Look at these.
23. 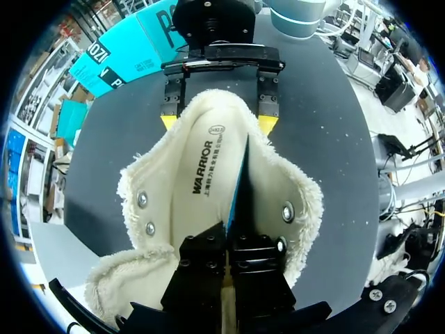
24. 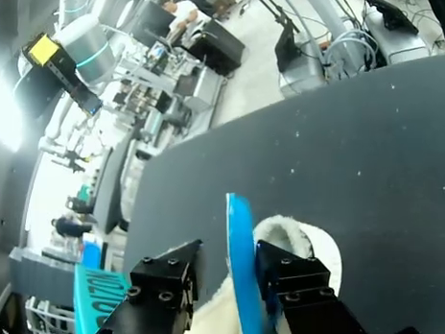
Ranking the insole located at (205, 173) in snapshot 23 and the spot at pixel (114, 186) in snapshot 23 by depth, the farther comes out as the spot at pixel (114, 186) in snapshot 23.
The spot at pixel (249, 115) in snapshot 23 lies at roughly 4.9 in from the camera.
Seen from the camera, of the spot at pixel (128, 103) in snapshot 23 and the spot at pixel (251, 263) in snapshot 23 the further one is the spot at pixel (128, 103) in snapshot 23.
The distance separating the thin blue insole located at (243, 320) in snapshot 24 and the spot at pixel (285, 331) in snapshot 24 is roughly 1.5 in.
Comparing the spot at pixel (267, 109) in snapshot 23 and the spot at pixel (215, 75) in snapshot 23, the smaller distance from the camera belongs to the spot at pixel (267, 109) in snapshot 23.
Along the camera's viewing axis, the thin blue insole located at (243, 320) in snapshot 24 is 3.3 in out.
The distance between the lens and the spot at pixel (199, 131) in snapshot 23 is 5.6 in.
